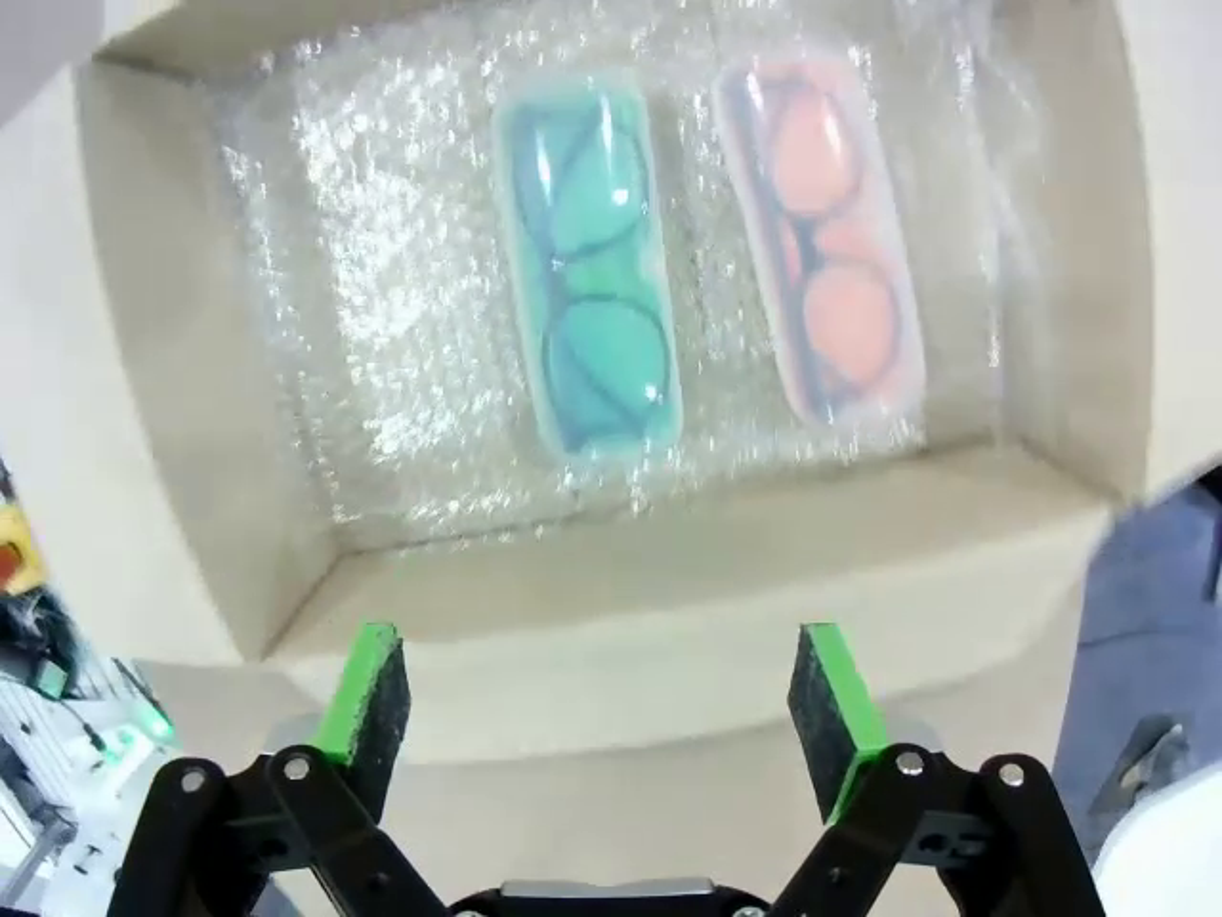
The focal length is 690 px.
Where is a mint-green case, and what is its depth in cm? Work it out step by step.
Pixel: (589, 264)
Endpoints: (512, 278), (662, 259)
Size in the image = √((662 - 512)² + (278 - 259)²) = 151 px
Actual size ≈ 6.0 cm
Distance from the camera = focal length × actual size / size in the image = 690 × 6.0 / 151 = 27.4 cm
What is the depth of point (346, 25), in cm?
23.1
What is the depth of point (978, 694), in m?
0.36
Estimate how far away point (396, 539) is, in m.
0.32
